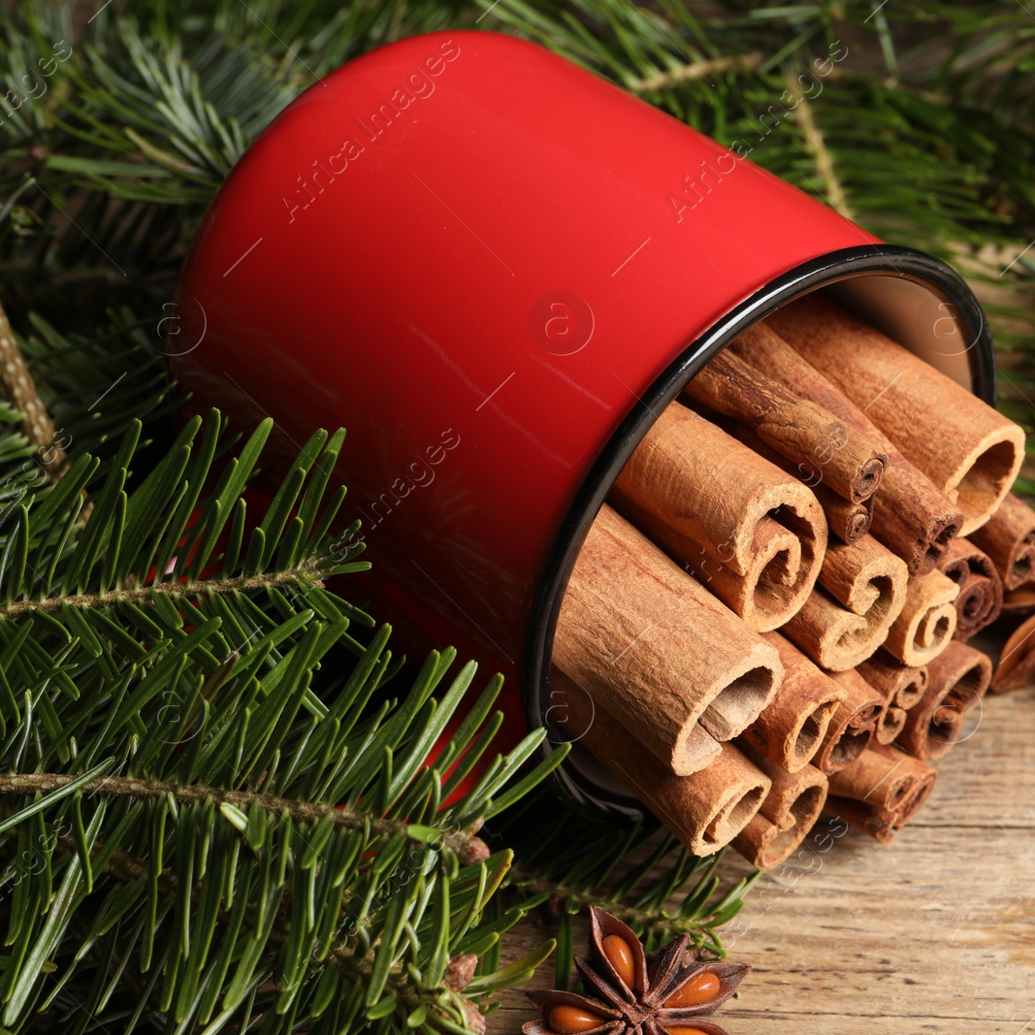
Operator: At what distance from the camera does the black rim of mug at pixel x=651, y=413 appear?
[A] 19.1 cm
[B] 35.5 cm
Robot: A
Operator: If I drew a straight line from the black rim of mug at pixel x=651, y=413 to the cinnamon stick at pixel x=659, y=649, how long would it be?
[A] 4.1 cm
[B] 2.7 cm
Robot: B
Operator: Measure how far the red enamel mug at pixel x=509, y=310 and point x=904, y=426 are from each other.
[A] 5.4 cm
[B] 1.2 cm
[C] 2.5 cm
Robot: A
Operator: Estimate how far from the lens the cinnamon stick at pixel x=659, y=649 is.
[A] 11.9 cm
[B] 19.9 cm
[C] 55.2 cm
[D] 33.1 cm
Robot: B
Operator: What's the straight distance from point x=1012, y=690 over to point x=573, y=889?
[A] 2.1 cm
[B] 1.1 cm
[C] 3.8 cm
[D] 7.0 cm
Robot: D
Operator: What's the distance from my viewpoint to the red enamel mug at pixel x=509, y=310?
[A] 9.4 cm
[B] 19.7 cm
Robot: B
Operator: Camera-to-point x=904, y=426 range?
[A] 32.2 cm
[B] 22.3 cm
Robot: B
